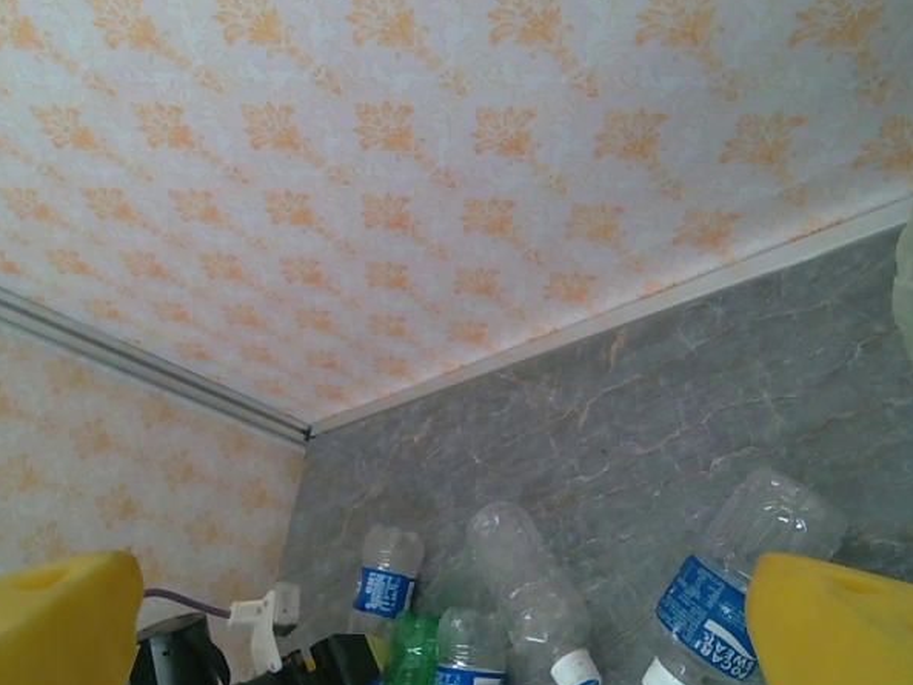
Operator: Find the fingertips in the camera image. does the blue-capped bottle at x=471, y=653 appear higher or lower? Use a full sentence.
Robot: The blue-capped bottle at x=471, y=653 is lower in the camera image.
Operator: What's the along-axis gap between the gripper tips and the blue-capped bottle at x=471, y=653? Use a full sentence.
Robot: Looking down the gripper's axis, the fingertips are behind the blue-capped bottle at x=471, y=653 by 10.3 inches.
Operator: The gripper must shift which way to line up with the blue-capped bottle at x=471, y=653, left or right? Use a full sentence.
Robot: Compared with the jaws, the blue-capped bottle at x=471, y=653 is off to the right.
